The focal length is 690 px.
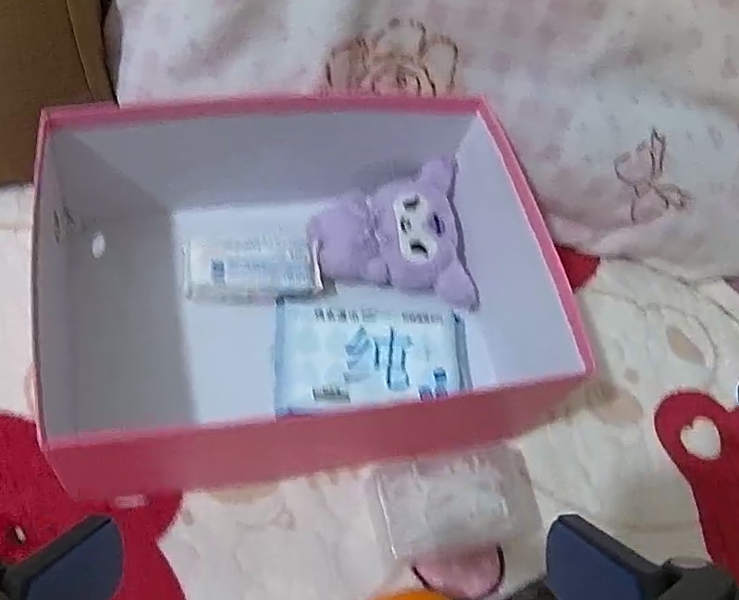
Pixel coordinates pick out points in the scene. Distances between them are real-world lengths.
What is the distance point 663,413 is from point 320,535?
0.899 feet

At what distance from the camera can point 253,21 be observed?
423 millimetres

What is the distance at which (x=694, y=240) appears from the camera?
525 mm

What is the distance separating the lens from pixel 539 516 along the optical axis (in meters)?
0.42

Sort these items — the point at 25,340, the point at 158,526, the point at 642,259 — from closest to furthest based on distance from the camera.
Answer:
the point at 158,526 < the point at 25,340 < the point at 642,259

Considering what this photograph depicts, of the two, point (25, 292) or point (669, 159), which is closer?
point (25, 292)

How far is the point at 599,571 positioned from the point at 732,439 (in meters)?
0.45

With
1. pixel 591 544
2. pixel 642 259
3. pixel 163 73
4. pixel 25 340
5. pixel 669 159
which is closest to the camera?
pixel 591 544

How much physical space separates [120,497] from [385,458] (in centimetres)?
15.8

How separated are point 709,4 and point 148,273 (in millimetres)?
443

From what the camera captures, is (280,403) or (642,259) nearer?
(280,403)

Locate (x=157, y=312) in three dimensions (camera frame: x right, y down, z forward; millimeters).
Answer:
(-138, 7, 437)

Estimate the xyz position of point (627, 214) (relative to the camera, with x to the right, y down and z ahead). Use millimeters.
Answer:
(203, -69, 515)

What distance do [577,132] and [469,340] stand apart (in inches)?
6.81

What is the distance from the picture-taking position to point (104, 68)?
1.494ft

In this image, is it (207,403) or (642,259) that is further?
(642,259)

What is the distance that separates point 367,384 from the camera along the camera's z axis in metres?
0.42

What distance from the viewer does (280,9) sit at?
0.42 meters

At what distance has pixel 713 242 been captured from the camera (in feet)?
1.72

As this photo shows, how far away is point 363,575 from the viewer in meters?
0.38

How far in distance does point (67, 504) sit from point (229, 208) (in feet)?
0.78

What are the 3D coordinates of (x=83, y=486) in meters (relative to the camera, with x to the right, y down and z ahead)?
(-0.152, 0.098, 0.335)

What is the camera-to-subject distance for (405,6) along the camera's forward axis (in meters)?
0.43
